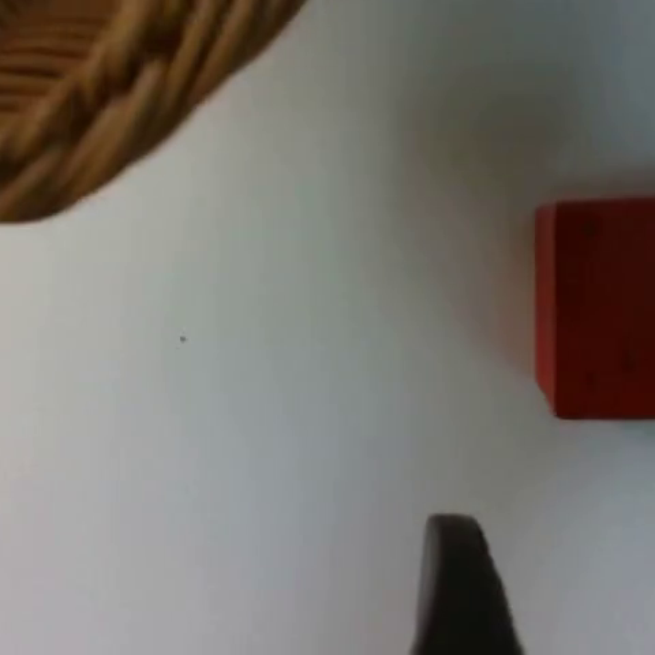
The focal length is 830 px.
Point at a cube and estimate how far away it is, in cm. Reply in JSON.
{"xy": [644, 307], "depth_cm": 17.6}
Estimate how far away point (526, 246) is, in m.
0.23
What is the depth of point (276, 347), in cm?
24.3
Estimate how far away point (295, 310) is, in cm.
24.1
